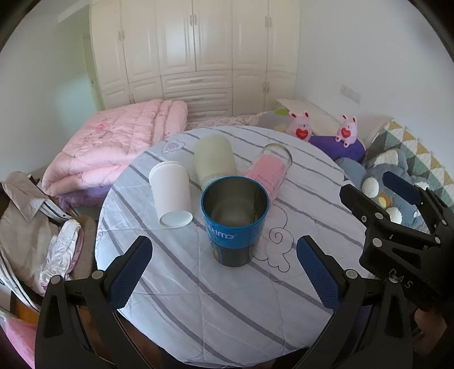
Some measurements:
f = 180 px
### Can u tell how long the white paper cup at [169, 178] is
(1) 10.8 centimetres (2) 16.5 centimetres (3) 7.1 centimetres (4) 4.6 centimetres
1

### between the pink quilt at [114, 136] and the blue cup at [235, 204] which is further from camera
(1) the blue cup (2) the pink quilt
2

